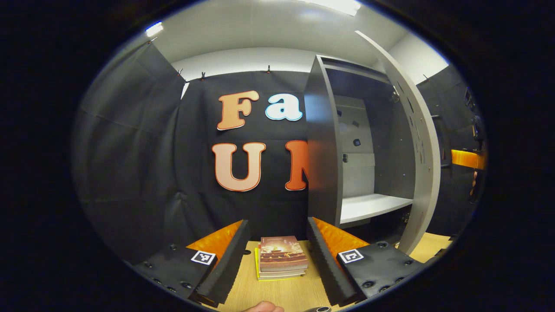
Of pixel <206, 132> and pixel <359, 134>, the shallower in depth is pixel <359, 134>.
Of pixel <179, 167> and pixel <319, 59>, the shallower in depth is pixel <319, 59>.
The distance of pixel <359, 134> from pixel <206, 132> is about 863 millimeters.
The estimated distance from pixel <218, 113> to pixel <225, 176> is 439 millimeters.
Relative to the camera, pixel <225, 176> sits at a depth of 717 millimeters.
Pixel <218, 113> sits 771 millimeters from the camera.
